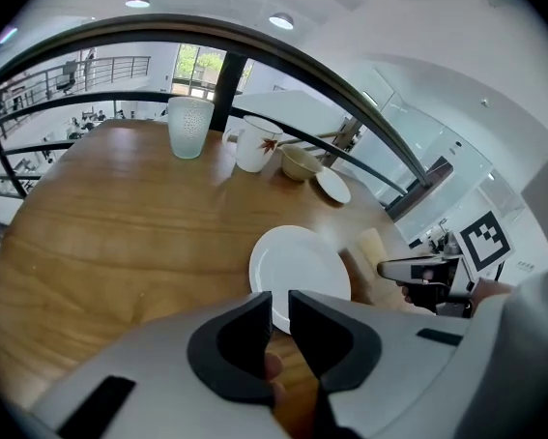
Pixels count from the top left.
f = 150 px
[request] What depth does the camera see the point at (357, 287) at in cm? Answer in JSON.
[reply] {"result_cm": 21}
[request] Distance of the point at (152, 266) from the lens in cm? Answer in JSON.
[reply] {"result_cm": 12}
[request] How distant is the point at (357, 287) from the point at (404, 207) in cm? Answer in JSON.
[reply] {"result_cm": 143}
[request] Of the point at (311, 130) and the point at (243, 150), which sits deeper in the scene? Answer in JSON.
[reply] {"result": "point at (311, 130)"}
